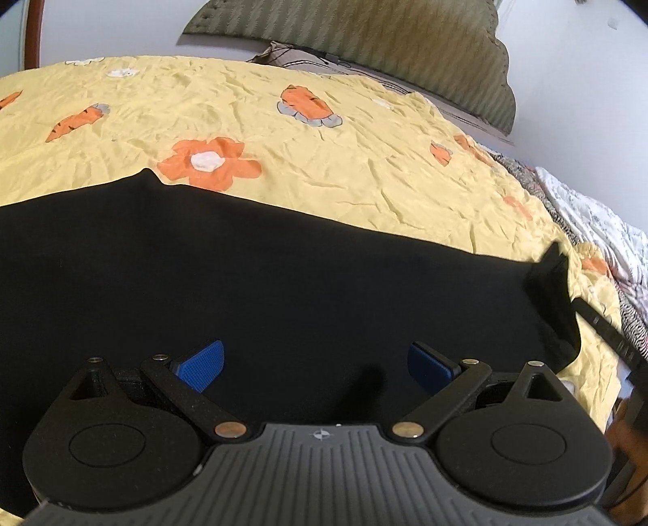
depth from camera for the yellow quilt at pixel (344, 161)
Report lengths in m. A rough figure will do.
0.34 m

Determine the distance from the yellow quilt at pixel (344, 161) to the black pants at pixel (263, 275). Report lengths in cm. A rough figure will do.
21 cm

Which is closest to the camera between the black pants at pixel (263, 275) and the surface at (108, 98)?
the black pants at pixel (263, 275)

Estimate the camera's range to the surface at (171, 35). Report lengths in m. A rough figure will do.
0.85 m

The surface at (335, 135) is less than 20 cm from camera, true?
nope

